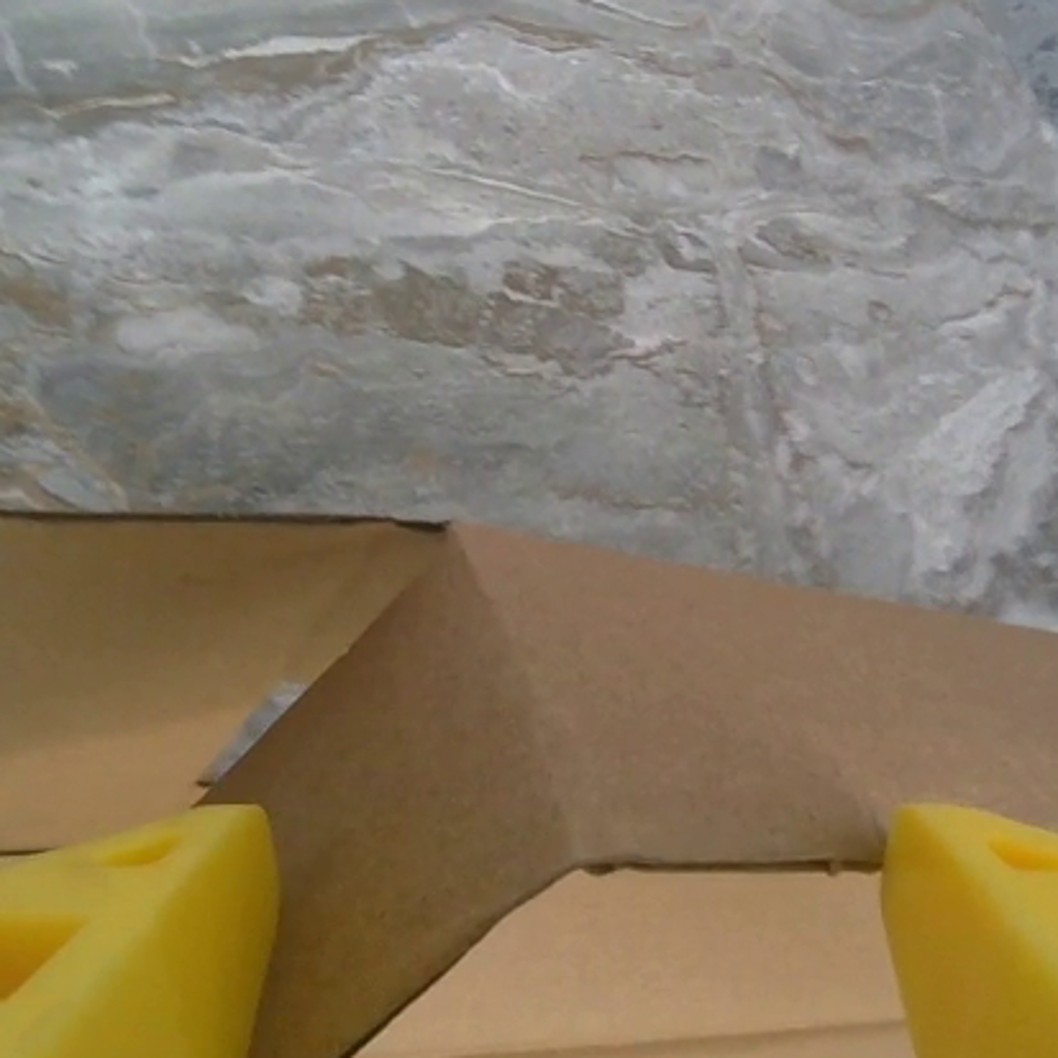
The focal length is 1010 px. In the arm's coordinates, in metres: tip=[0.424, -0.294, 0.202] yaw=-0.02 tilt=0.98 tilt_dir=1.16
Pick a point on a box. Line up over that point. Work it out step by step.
Box: pixel (580, 790)
Spot straight below the gripper: (580, 861)
Offset right in the picture ~ -0.003 m
Offset up in the picture ~ 0.005 m
Picture right, in the arm's axes = (cos(yaw), sin(yaw)) = (cos(-0.02), sin(-0.02)) = (1.000, -0.020)
Picture up, in the arm's axes = (-sin(yaw), cos(yaw)) = (0.020, 1.000)
Move = offset right * picture right + offset up * picture up = -0.003 * (1.000, -0.020) + 0.005 * (0.020, 1.000) = (-0.003, 0.005) m
Target = tip + move = (0.424, -0.294) + (-0.003, 0.005) = (0.421, -0.289) m
Distance to move = sqrt((-0.003)**2 + 0.005**2) = 0.006 m
Lined up to begin with (within 0.02 m)? 0.006 < 0.02, so yes
